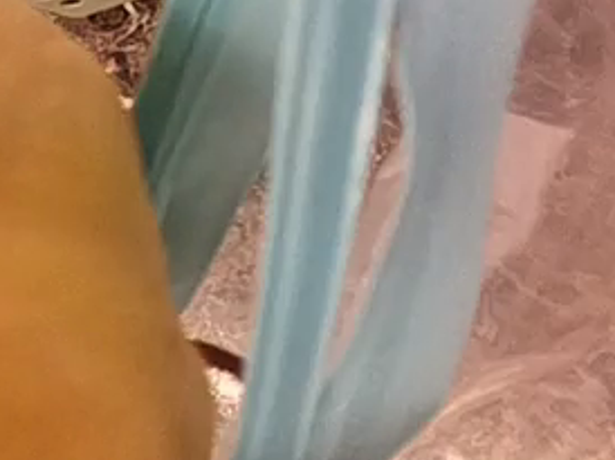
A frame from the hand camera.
Between pixel <221, 308> and pixel <591, 41>, what's the distance?
Options: 11.1 inches | 6.3 inches
6.3 inches
Distance of pixel <611, 155> relative to pixel <508, 230>?
Options: 1.6 inches | 1.1 inches | 2.4 inches
1.6 inches
Check which of pixel <611, 155> and pixel <93, 39> is farther from the camera.
Options: pixel <611, 155> | pixel <93, 39>
pixel <93, 39>
Between pixel <591, 41> and pixel <225, 308>, which is at greater depth?
Options: pixel <225, 308> | pixel <591, 41>
pixel <225, 308>
Now find how far pixel <225, 308> is from pixel <535, 346>.
Options: 4.4 inches | 6.9 inches
4.4 inches
Pixel <221, 308> — depth?
Options: 6.7 inches | 11.1 inches | 4.0 inches | 18.3 inches
11.1 inches
